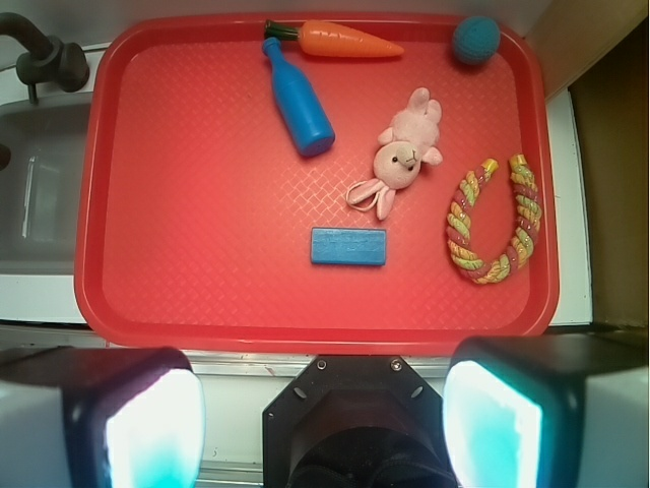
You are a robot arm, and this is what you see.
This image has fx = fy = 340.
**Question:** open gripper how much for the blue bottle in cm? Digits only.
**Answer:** 3.2

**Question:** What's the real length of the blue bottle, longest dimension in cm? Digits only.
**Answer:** 11.3

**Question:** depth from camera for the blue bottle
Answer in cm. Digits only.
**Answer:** 27.8

